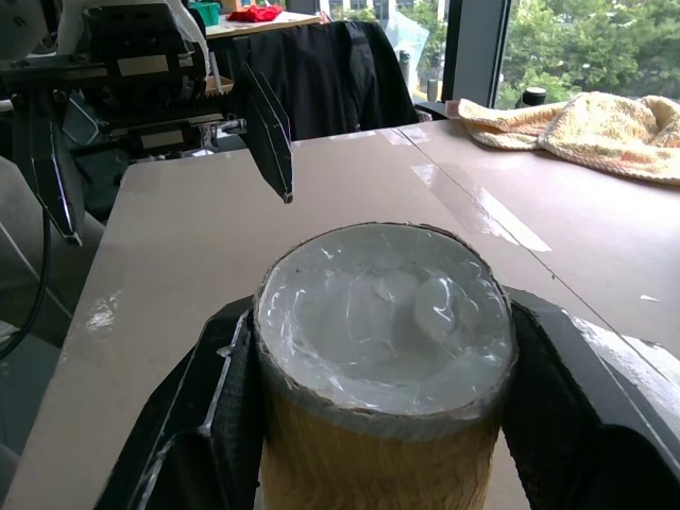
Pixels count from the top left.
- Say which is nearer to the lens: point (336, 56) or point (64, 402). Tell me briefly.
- Point (64, 402) is in front.
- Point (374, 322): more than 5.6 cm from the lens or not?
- Yes
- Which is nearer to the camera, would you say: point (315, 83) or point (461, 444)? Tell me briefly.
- Pretty sure it's point (461, 444).
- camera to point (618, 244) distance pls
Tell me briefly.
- 37.3 cm from the camera.
